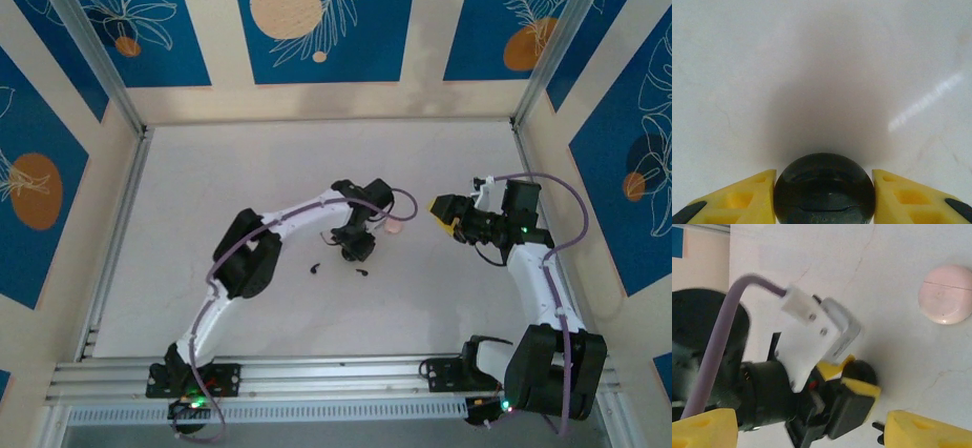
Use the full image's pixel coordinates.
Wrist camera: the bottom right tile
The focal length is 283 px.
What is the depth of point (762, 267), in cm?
63.1
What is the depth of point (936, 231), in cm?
25.8
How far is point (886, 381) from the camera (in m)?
0.301
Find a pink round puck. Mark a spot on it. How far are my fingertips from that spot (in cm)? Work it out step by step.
Where the fingertips would meet: pixel (811, 422), depth ≈ 9.4 cm
Pink round puck: pixel (948, 293), depth ≈ 22.4 cm
Forward = object depth − fingertip depth = 22.4 − 9.4 = 13.0 cm
Right of the fingertips ≈ 11.2 cm
Down from the fingertips ≈ -5.5 cm
Total distance = √(forward² + right² + down²) = √(13.0² + 11.2² + (-5.5)²) = 18.0 cm
